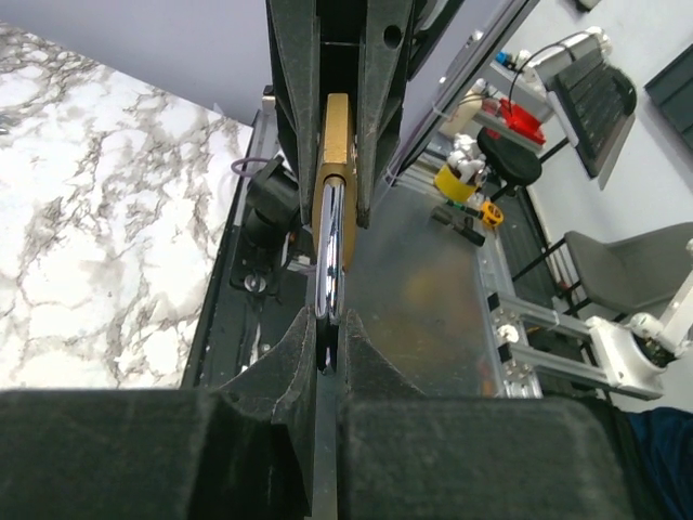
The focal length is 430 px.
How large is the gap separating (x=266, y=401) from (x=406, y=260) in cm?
73.1

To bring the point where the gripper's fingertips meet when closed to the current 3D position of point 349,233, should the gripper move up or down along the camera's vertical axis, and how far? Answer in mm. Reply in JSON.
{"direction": "up", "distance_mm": 32}

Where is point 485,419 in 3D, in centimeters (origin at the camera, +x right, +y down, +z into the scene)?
(1.1, 1.2, 3.3)

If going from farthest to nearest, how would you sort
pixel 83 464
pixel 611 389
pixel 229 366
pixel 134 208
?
pixel 611 389
pixel 134 208
pixel 229 366
pixel 83 464

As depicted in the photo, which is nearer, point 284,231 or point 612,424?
point 284,231

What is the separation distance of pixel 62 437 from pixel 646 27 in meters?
3.295

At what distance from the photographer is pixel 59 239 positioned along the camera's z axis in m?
0.512

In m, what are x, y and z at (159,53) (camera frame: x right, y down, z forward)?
(-0.328, -0.366, 0.726)

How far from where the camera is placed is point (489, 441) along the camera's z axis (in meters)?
0.032

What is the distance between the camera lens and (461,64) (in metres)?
0.723

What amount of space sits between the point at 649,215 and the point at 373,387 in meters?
2.598

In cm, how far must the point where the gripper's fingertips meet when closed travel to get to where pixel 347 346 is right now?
4.5

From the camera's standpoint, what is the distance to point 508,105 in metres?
1.384

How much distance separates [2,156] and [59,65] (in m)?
0.216

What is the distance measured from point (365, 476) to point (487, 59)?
796mm

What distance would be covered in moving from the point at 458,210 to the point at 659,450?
61.5cm

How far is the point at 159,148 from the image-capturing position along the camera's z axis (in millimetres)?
663

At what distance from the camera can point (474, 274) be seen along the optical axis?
870mm

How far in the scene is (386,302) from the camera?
2.327 ft

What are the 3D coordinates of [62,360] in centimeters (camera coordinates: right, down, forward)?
(-30.4, 10.0, 44.4)

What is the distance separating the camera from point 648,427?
856 millimetres

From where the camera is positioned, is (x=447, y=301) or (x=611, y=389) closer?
(x=447, y=301)

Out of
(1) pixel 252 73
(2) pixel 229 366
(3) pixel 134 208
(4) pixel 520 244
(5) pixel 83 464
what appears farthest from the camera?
(4) pixel 520 244

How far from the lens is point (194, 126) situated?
28.59 inches

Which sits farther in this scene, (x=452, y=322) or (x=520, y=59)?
(x=520, y=59)

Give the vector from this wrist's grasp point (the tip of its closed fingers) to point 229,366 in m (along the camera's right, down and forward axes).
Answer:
(-0.143, 0.107, 0.377)

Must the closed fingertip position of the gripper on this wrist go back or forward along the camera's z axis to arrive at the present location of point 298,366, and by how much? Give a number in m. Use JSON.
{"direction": "back", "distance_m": 0.057}
